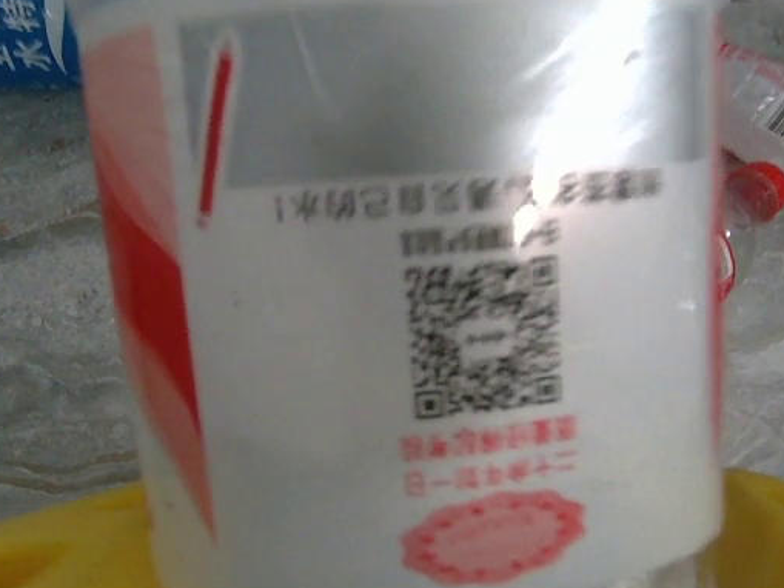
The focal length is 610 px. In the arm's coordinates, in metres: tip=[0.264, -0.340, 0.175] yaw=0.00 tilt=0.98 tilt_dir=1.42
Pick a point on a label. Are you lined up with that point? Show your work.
Label: pixel (419, 405)
Where the gripper would land if lowered vertically: (450, 506)
Gap right in the picture ≈ -0.012 m
Gap up in the picture ≈ 0.002 m
Picture right, in the arm's axes = (cos(yaw), sin(yaw)) = (cos(0.00), sin(0.00)) = (1.000, 0.000)
Picture up, in the arm's axes = (-sin(yaw), cos(yaw)) = (0.000, 1.000)
Move = gap right * picture right + gap up * picture up = -0.012 * (1.000, 0.000) + 0.002 * (0.000, 1.000) = (-0.012, 0.002) m
Target = tip + move = (0.264, -0.340) + (-0.012, 0.002) = (0.252, -0.338) m
Distance to move = sqrt((-0.012)^2 + 0.002^2) = 0.012 m
Lined up (within 0.02 m)? 0.012 < 0.02, so yes
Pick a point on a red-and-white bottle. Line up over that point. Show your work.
Red-and-white bottle: pixel (758, 187)
Where the gripper would land if lowered vertically: (450, 506)
Gap right in the picture ≈ 0.187 m
Gap up in the picture ≈ 0.179 m
Picture right, in the arm's axes = (cos(yaw), sin(yaw)) = (cos(0.00), sin(0.00)) = (1.000, 0.000)
Picture up, in the arm's axes = (-sin(yaw), cos(yaw)) = (0.000, 1.000)
Move = gap right * picture right + gap up * picture up = 0.187 * (1.000, 0.000) + 0.179 * (0.000, 1.000) = (0.187, 0.179) m
Target = tip + move = (0.264, -0.340) + (0.187, 0.179) = (0.451, -0.161) m
Distance to move = sqrt(0.187^2 + 0.179^2) = 0.259 m
Lined up before the move (within 0.02 m)? 0.259 >= 0.02, so no
